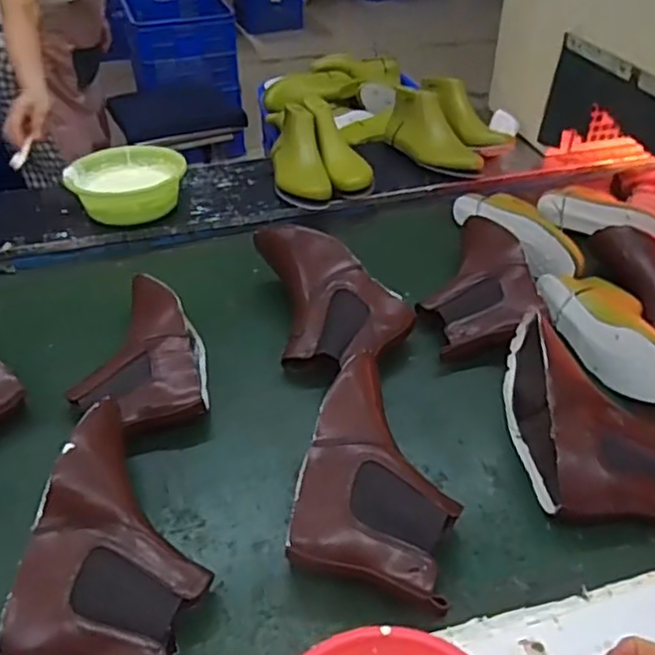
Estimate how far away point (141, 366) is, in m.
0.788
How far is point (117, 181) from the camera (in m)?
1.087
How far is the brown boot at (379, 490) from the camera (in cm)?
67.1
